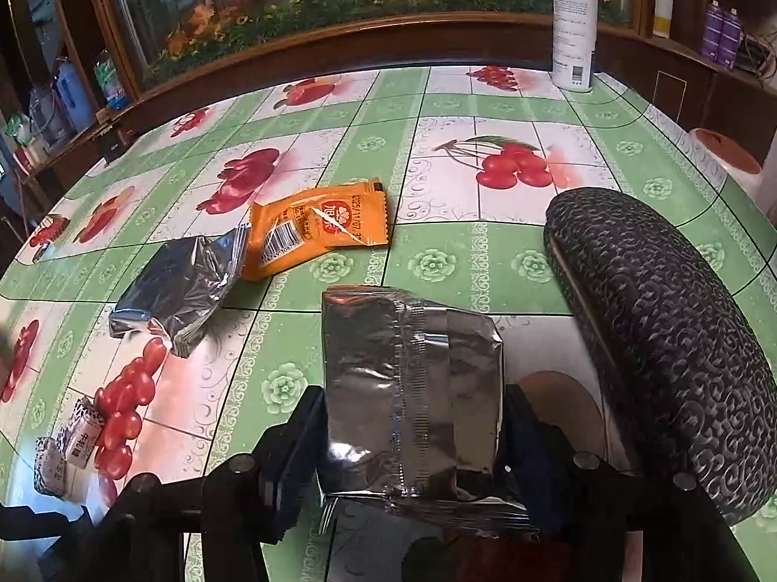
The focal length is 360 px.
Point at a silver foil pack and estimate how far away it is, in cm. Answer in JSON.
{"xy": [412, 395], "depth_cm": 10.2}
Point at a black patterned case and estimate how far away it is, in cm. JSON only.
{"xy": [663, 332], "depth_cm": 9.1}
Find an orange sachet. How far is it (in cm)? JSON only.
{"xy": [314, 224], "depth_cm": 17.6}
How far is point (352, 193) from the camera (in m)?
0.18
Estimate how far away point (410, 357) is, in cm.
10.7
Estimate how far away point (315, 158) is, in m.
0.25
